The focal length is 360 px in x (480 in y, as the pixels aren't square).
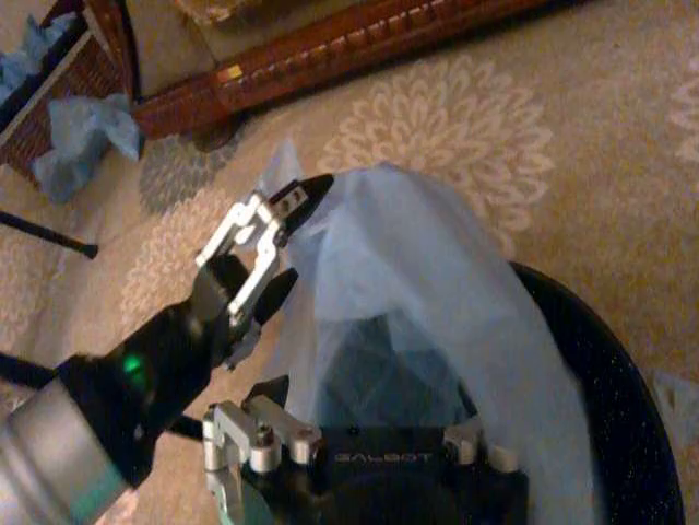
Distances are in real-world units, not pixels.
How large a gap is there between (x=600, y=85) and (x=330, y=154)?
495 mm

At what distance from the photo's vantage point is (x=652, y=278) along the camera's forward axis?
45.2 cm

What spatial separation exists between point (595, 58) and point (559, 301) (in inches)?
21.44

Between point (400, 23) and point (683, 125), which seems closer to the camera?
point (683, 125)

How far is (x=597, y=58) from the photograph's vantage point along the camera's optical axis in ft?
1.992

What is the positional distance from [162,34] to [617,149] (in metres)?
0.830

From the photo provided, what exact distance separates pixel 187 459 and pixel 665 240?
2.403ft

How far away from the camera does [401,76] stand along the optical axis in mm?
773

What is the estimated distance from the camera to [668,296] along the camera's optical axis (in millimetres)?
438

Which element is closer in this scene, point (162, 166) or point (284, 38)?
point (284, 38)

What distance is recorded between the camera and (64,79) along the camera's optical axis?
1.096 m

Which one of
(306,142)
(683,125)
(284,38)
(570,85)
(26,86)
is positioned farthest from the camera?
(26,86)

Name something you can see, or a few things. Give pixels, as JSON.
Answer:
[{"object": "trash bin", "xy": [611, 384]}, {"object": "garbage bag", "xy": [437, 295]}]

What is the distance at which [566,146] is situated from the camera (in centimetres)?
56.9

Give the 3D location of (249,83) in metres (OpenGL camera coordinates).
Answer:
(-0.223, 0.302, -0.763)

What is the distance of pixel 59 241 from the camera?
837 millimetres

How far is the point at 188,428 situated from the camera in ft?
1.285

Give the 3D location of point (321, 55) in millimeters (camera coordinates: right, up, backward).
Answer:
(-63, 322, -707)
